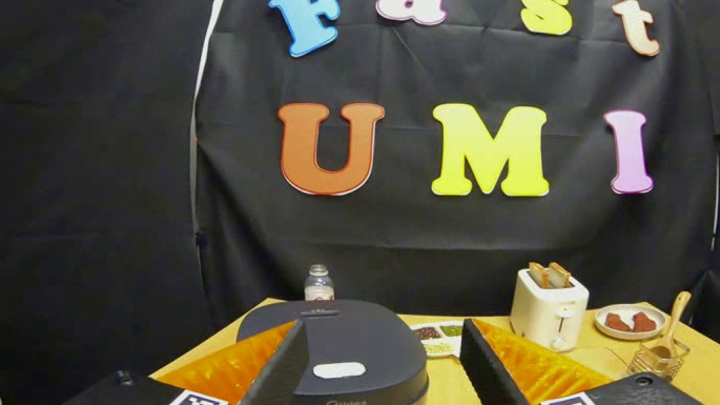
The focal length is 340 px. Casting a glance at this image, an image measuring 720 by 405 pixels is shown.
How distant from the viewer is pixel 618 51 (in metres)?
0.709

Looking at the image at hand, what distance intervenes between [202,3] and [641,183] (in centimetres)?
148.8

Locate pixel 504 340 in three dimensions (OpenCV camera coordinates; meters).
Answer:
(0.057, 0.066, 0.119)

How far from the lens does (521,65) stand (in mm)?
793

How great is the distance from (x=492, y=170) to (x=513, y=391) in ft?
2.693

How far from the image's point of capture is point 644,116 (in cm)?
69.2

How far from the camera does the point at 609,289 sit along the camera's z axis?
0.737 meters

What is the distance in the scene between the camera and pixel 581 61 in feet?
2.483

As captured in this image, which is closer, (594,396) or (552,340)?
(594,396)

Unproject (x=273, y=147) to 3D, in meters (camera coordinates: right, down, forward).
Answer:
(-0.247, -0.171, 0.921)

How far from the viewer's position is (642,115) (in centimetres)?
69.4

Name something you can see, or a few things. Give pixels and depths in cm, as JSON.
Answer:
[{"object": "lidded rice cooker", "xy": [344, 371], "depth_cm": 27.2}]

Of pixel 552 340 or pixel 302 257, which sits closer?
pixel 552 340

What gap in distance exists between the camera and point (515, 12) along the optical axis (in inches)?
31.03

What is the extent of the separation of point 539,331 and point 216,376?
1.968 ft

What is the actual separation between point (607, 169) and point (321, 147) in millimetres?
804

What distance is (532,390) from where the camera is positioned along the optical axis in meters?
0.078

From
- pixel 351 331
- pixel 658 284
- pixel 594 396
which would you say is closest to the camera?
pixel 594 396
